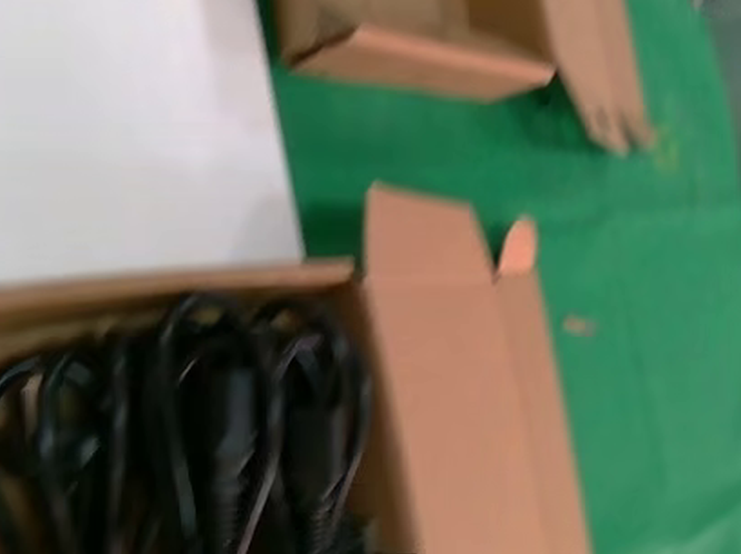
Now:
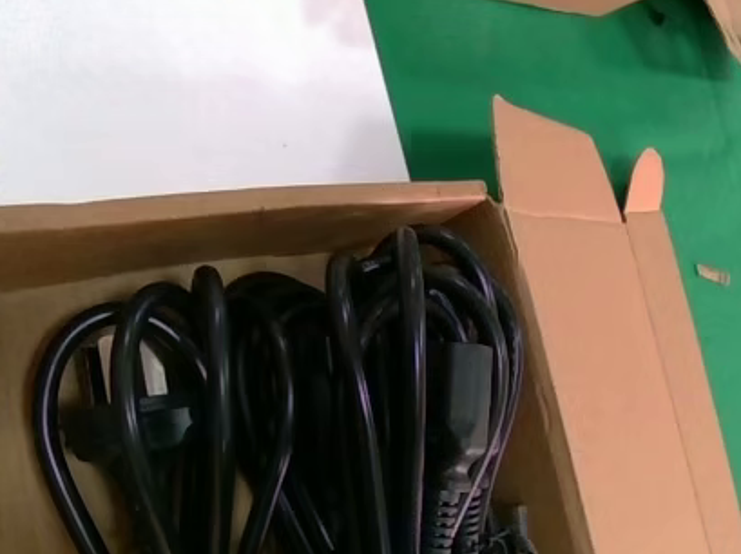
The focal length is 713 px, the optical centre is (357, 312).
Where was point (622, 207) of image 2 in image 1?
[494, 269]
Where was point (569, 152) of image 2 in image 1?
[443, 227]
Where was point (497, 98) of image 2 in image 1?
[375, 185]
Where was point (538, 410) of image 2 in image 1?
[384, 446]
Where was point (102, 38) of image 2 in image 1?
[43, 131]
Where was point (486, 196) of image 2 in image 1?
[352, 273]
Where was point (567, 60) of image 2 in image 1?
[457, 139]
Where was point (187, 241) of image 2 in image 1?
[100, 307]
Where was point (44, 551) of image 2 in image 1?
out of view
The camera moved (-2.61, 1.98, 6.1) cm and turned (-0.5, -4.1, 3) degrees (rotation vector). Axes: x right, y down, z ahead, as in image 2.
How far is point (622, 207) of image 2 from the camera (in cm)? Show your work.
Match in image 1: (494, 269)
Lens distortion: small
Corrected for the turn = (494, 269) rotated by (0.5, 4.1, -3) degrees = (545, 253)
Parallax in x = 545 - 622 = -77 px
Pixels from centre = 545 - 357 = 188 px
Depth = (focal length · move right - pixels from centre · move ahead) / parallax = (713 · (-2.61) - 188 · 6.1) / (-77) = (-1860.93 - 1146.8) / (-77) = -3007.73 / (-77) = 39.1 cm
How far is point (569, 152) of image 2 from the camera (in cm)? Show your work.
Match in image 1: (443, 227)
Lens distortion: small
Corrected for the turn = (443, 227) rotated by (0.5, 4.1, -3) degrees = (491, 214)
Parallax in x = 491 - 569 = -78 px
Pixels from centre = 491 - 357 = 134 px
Depth = (focal length · move right - pixels from centre · move ahead) / parallax = (713 · (-2.61) - 134 · 6.1) / (-78) = (-1860.93 - 817.4) / (-78) = -2678.33 / (-78) = 34.3 cm
